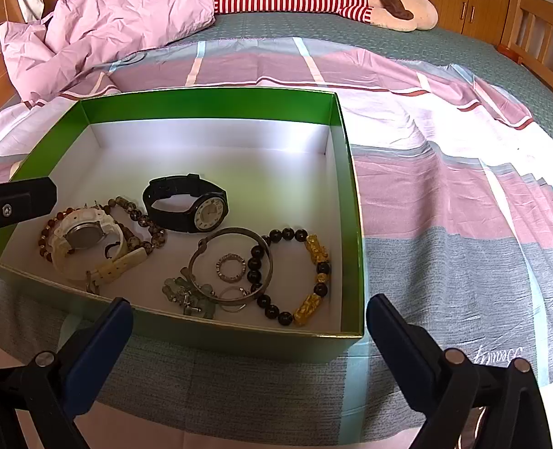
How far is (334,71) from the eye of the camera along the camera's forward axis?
0.423 meters

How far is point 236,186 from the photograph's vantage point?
0.831 ft

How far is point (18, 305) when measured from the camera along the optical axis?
0.164m

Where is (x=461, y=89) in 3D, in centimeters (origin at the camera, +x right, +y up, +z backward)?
(35.1, 24.4, -39.3)

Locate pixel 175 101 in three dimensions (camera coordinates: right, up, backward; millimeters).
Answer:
(-96, 119, -240)

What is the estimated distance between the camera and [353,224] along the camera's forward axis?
0.483ft

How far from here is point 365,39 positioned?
58.2cm

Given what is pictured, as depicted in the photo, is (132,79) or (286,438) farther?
(132,79)

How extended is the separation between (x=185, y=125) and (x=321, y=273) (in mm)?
193

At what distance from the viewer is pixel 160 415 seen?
0.136 meters

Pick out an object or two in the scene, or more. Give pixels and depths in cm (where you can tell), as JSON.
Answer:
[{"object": "green box", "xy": [351, 213], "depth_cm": 15.5}, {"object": "black watch", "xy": [186, 204]}]

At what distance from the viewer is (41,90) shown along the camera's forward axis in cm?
36.5

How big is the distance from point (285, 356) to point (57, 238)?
18.9 cm

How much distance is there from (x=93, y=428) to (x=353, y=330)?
0.180 m

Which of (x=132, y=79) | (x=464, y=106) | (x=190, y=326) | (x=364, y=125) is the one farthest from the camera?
(x=132, y=79)

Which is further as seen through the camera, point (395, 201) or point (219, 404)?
point (395, 201)

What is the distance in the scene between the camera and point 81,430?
0.118m

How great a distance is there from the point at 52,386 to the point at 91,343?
21mm
